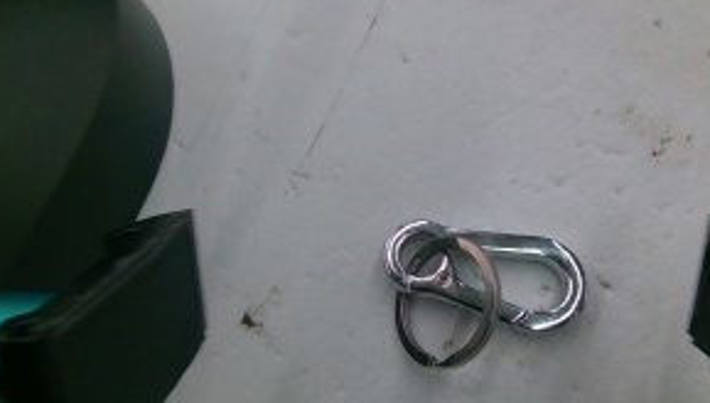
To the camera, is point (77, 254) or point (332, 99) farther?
point (332, 99)

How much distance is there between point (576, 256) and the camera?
4.93 inches

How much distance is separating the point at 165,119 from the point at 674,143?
142 millimetres

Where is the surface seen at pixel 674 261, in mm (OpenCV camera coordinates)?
(78, 15, 124)

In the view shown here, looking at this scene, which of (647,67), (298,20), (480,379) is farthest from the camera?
(298,20)

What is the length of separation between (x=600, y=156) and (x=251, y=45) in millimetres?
109

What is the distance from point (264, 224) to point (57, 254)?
0.049 meters

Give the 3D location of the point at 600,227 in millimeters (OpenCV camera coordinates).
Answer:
(62, 6, 130)

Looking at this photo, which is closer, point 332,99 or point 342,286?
point 342,286

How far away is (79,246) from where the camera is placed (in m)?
0.135

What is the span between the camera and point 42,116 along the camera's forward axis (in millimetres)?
172

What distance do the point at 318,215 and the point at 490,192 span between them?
4.6 cm

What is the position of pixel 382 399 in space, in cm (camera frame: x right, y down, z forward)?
(0.7, 4.7, 12.5)

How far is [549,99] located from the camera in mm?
145

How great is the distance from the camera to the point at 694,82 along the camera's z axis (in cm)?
13.9

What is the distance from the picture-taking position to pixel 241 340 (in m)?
0.136

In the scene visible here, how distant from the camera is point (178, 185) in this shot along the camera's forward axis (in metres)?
0.156

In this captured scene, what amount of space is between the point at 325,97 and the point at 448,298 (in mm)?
70

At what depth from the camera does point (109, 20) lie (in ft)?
0.591

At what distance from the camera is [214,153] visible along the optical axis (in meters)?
0.158

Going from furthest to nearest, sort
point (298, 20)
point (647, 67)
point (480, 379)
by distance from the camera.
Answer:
point (298, 20) > point (647, 67) > point (480, 379)

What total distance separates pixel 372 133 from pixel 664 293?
0.280 feet

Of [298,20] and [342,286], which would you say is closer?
[342,286]
